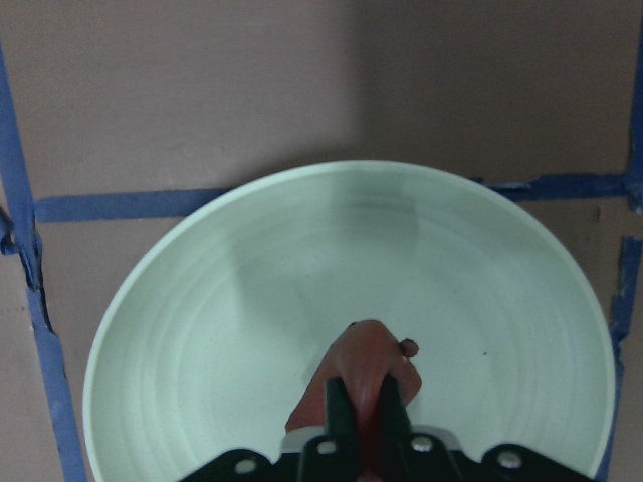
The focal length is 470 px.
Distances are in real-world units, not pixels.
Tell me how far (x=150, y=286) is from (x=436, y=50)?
141 mm

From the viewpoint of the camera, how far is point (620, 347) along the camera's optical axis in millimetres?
219

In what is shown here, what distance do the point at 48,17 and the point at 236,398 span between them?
6.62 inches

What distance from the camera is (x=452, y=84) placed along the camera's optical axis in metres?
0.181

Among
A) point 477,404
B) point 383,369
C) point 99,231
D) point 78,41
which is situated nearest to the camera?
point 383,369

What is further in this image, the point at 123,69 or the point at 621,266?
the point at 621,266

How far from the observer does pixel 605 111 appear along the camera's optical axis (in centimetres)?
18.6

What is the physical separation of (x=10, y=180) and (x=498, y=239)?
0.193 m

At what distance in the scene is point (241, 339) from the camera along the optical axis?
204mm

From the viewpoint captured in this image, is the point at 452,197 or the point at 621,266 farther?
the point at 621,266

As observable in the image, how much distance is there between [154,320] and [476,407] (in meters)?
0.148

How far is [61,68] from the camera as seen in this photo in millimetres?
173

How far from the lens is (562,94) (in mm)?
184

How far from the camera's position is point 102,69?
174 mm

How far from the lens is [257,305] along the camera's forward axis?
20.0cm

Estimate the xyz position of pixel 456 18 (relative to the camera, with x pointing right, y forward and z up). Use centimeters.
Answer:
(4.7, 17.4, 8.2)

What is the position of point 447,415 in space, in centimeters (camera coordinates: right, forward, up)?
(5.5, 21.9, -8.2)

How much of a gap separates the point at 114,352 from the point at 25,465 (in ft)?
0.327

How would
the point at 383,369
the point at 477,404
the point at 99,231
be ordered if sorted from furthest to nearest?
1. the point at 477,404
2. the point at 99,231
3. the point at 383,369

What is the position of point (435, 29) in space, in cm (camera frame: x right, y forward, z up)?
(3.9, 17.5, 7.8)

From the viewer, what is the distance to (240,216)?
180 mm

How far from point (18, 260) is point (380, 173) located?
0.152 m

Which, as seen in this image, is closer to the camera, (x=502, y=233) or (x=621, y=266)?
(x=502, y=233)
